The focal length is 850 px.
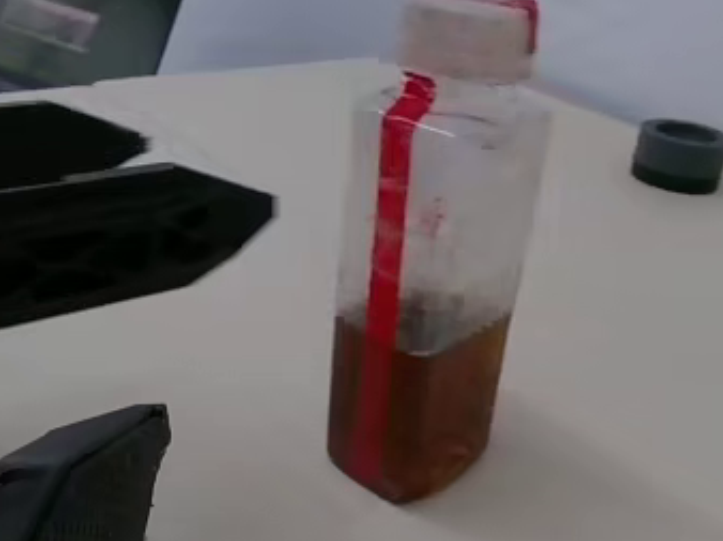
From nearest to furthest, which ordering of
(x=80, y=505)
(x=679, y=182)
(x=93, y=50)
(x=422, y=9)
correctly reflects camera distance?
1. (x=80, y=505)
2. (x=422, y=9)
3. (x=679, y=182)
4. (x=93, y=50)

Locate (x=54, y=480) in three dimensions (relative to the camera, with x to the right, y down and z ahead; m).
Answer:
(-0.027, 0.018, 0.073)

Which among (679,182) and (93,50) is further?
(93,50)

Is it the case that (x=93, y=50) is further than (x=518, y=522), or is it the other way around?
(x=93, y=50)

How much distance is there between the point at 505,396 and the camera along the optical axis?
33.6cm

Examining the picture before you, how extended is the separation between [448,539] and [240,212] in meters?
0.122

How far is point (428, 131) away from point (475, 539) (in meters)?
0.130

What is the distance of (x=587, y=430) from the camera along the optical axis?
32.1 centimetres

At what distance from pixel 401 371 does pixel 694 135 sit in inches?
17.29

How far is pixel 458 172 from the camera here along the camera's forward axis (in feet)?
0.748

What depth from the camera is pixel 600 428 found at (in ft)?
1.060

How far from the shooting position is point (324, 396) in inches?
12.87

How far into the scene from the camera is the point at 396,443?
0.870 ft

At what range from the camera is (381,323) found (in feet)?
0.821

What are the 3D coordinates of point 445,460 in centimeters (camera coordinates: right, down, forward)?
(2.9, 6.4, 27.9)

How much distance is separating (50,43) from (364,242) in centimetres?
93.4

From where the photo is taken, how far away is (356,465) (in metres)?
0.279

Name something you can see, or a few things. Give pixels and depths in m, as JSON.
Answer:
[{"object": "laptop", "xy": [78, 3], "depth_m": 1.041}]
